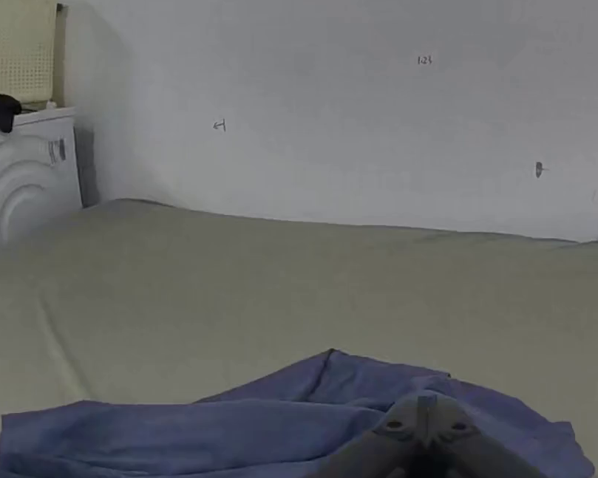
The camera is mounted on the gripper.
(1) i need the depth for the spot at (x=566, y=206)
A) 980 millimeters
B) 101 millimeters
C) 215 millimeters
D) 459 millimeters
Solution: A) 980 millimeters
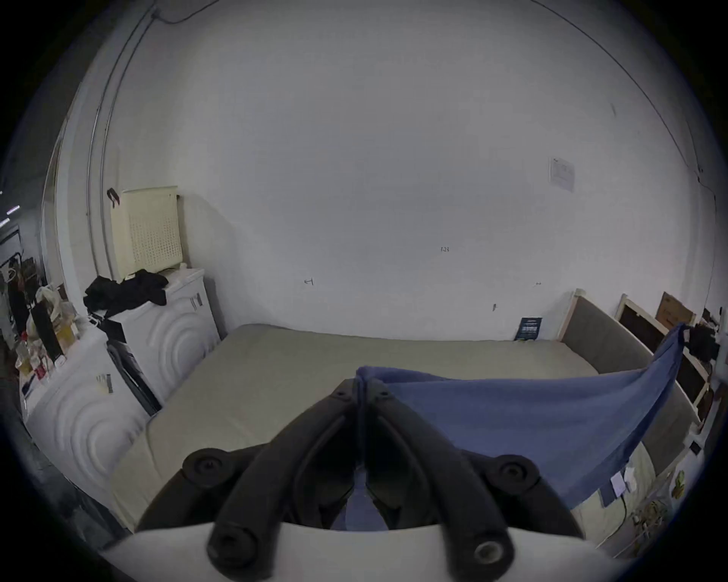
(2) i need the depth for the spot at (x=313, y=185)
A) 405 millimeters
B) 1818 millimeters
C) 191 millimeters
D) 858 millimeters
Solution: D) 858 millimeters
